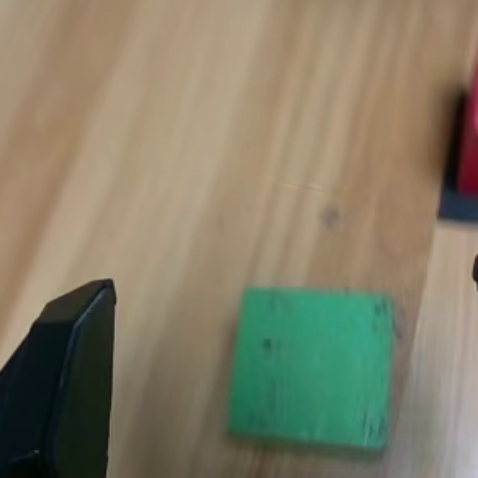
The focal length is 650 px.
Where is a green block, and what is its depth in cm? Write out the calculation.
Position in the image: (316, 367)
Endpoints: (231, 361), (391, 373)
Size in pixels = sqrt((391 - 231)^2 + (373 - 361)^2) = 160 px
True size ≈ 4.2 cm
Depth = focal length * true size / size in pixels = 650 * 4.2 / 160 = 17.1 cm
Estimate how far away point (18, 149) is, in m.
0.262
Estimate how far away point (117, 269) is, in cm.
23.3
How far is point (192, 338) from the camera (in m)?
0.218
